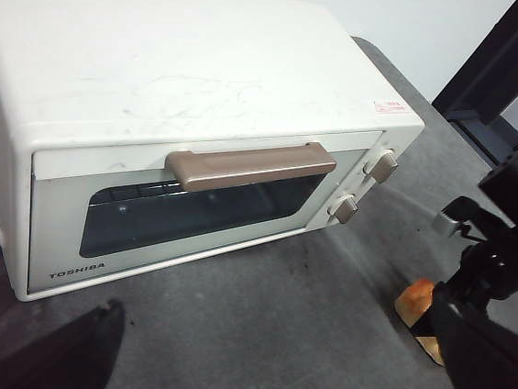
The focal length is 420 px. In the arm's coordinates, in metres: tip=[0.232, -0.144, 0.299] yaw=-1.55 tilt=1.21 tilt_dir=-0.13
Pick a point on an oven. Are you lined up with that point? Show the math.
Oven: pixel (181, 71)
Spot straight below the gripper: below the picture
Error right in the picture: about -0.056 m
Error up in the picture: about 0.214 m
Picture right, in the arm's axes = (cos(yaw), sin(yaw)) = (cos(-1.55), sin(-1.55)) = (0.021, -1.000)
Picture up, in the arm's axes = (-sin(yaw), cos(yaw)) = (1.000, 0.021)
Move = error right * picture right + error up * picture up = -0.056 * (0.021, -1.000) + 0.214 * (1.000, 0.021) = (0.213, 0.060) m
Goal = tip + move = (0.232, -0.144) + (0.213, 0.060) = (0.445, -0.084) m
Length of the move = sqrt(0.213^2 + 0.060^2) = 0.221 m
Lined up (within 0.02 m)? 0.221 >= 0.02, so no
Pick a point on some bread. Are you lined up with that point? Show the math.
Bread: pixel (417, 305)
Spot straight below the gripper: below the picture
Error right in the picture: about 0.275 m
Error up in the picture: about 0.218 m
Picture right, in the arm's axes = (cos(yaw), sin(yaw)) = (cos(-1.55), sin(-1.55)) = (0.021, -1.000)
Picture up, in the arm's axes = (-sin(yaw), cos(yaw)) = (1.000, 0.021)
Move = error right * picture right + error up * picture up = 0.275 * (0.021, -1.000) + 0.218 * (1.000, 0.021) = (0.224, -0.270) m
Goal = tip + move = (0.232, -0.144) + (0.224, -0.270) = (0.456, -0.414) m
Length of the move = sqrt(0.224^2 + (-0.270)^2) = 0.351 m
Lined up (within 0.02 m)? 0.351 >= 0.02, so no
